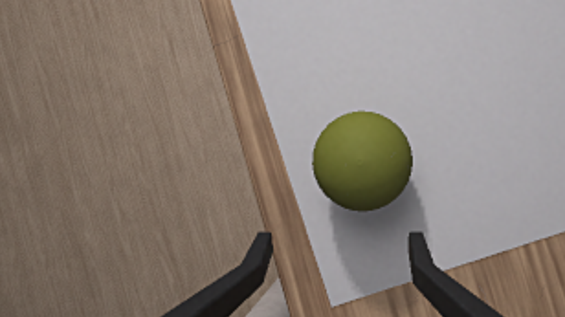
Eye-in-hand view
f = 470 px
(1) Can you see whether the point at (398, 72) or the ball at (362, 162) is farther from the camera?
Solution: point at (398, 72)
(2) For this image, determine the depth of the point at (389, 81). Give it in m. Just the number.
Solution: 0.33
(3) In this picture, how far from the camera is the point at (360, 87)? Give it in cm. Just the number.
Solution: 34
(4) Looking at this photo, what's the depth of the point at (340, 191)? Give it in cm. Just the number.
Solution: 29
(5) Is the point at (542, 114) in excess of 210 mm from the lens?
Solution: Yep
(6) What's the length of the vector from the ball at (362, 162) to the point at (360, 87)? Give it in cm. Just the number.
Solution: 9
